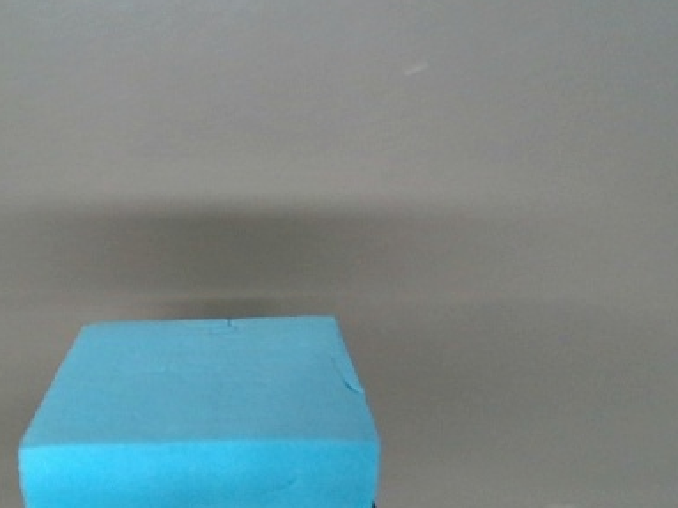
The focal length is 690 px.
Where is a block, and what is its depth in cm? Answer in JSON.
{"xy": [200, 455], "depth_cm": 12.2}
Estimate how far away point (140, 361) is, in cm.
15.4
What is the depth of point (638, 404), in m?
0.273
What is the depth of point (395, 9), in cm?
22.9
